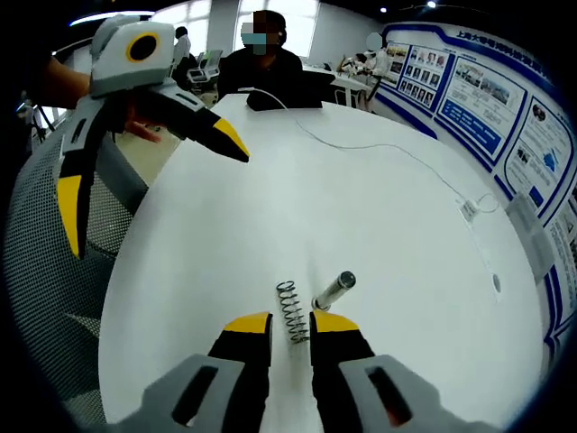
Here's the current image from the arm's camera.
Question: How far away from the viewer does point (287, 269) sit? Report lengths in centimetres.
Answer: 17.0 centimetres

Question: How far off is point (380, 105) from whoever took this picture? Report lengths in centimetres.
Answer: 316.5 centimetres

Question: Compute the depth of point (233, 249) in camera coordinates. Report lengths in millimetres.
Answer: 174 millimetres

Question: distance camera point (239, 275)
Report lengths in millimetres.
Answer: 159 millimetres

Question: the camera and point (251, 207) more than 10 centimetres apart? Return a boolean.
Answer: True

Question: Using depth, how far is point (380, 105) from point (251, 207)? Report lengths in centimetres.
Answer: 430.6 centimetres

